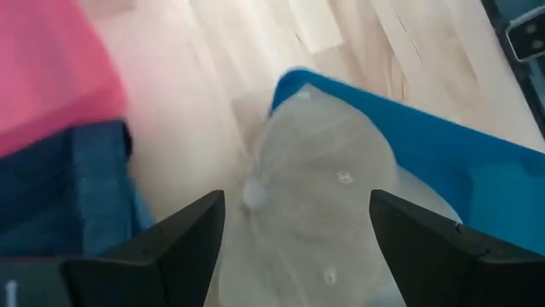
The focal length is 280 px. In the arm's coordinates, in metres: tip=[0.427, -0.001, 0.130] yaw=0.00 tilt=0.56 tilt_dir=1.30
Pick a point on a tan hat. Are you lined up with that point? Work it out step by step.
Tan hat: pixel (303, 259)
Spot straight below the gripper: (276, 206)
Gap right in the picture ≈ 0.016 m
Gap up in the picture ≈ -0.031 m
Picture right, in the arm's axes = (cos(yaw), sin(yaw)) = (cos(0.00), sin(0.00)) = (1.000, 0.000)
Picture up, in the arm's axes = (-sin(yaw), cos(yaw)) = (0.000, 1.000)
Move = gap right · picture right + gap up · picture up = 0.016 · (1.000, 0.000) + (-0.031) · (0.000, 1.000) = (0.016, -0.031) m
Target = tip + move = (0.427, -0.001) + (0.016, -0.031) = (0.443, -0.032) m
Distance to move = √(0.016² + (-0.031)²) = 0.035 m
Lined up (within 0.02 m)? 0.035 ≥ 0.02, so no
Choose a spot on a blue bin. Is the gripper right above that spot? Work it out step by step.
Blue bin: pixel (483, 171)
Spot straight below the gripper: (276, 206)
Gap right in the picture ≈ 0.233 m
Gap up in the picture ≈ 0.035 m
Picture right, in the arm's axes = (cos(yaw), sin(yaw)) = (cos(0.00), sin(0.00)) = (1.000, 0.000)
Picture up, in the arm's axes = (-sin(yaw), cos(yaw)) = (0.000, 1.000)
Move = gap right · picture right + gap up · picture up = 0.233 · (1.000, 0.000) + 0.035 · (0.000, 1.000) = (0.233, 0.035) m
Target = tip + move = (0.427, -0.001) + (0.233, 0.035) = (0.660, 0.034) m
Distance to move = √(0.233² + 0.035²) = 0.236 m
Lined up (within 0.02 m)? 0.236 ≥ 0.02, so no
